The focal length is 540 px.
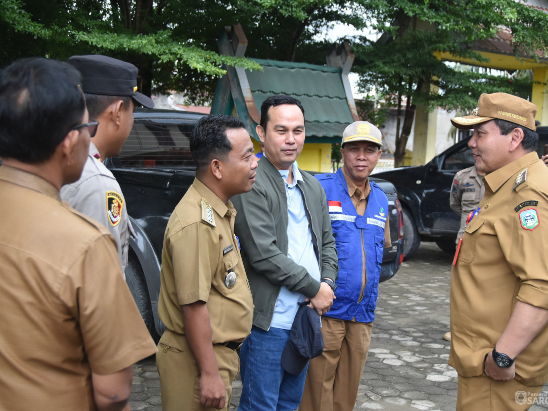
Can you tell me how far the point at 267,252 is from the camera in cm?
245

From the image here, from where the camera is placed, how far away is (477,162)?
2468 millimetres

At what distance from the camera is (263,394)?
2490 millimetres

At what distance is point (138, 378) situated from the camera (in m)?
4.00

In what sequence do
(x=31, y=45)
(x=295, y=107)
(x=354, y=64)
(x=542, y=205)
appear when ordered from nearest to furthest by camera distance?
1. (x=542, y=205)
2. (x=295, y=107)
3. (x=31, y=45)
4. (x=354, y=64)

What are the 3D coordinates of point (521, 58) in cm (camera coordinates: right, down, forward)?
(520, -308, 1124)

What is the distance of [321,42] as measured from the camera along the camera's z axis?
9.74 m

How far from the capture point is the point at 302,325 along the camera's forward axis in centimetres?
249

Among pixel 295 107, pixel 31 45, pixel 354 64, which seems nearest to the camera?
pixel 295 107

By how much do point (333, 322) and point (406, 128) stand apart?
29.2 ft

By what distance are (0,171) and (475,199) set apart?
4.65 meters

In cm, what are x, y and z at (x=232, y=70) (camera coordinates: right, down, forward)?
(-58, -191, 766)

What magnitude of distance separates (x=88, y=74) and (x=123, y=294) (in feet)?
3.48

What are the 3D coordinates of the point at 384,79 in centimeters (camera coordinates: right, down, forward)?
(210, -239, 1020)

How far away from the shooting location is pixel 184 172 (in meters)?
3.92

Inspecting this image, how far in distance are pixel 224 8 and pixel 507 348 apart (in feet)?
21.3

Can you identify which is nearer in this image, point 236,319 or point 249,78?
point 236,319

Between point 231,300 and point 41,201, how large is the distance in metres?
1.06

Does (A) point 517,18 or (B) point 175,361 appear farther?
(A) point 517,18

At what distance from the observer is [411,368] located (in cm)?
432

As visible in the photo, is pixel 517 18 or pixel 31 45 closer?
pixel 31 45

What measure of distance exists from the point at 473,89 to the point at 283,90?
3818mm

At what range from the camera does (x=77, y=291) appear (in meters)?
1.22
